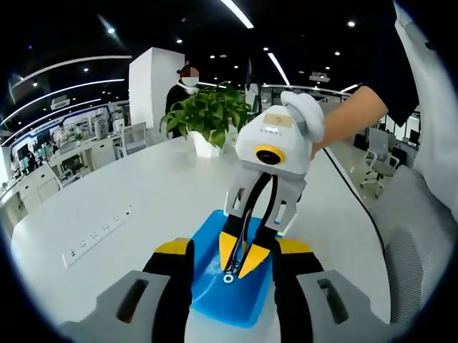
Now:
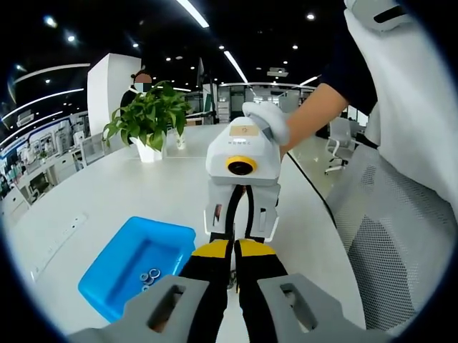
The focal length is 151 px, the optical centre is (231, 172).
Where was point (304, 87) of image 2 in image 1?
[345, 94]
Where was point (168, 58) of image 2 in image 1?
[212, 56]
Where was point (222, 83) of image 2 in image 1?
[264, 84]
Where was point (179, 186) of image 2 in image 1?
hidden
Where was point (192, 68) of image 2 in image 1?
[236, 67]
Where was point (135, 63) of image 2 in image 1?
[179, 58]
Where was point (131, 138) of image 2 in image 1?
[191, 132]
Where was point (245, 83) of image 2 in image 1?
[287, 85]
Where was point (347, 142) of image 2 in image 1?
[384, 156]
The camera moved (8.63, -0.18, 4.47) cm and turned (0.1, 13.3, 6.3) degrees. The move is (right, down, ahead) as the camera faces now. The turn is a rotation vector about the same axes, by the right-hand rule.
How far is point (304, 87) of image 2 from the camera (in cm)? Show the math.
Same point in image 1: (345, 94)
Lens distortion: too large to triangulate
Depth by eye ≈ 462.0 cm
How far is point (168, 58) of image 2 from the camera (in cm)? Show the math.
Same point in image 1: (212, 56)
Lens distortion: too large to triangulate
Depth by eye ≈ 302.3 cm
